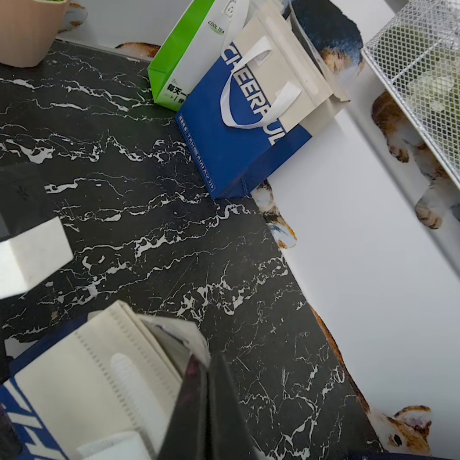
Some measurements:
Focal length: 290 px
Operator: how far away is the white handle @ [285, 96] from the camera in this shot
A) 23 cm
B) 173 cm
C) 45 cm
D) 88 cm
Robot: C)
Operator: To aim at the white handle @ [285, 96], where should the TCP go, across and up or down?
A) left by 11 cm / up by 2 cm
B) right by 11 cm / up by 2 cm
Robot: B)
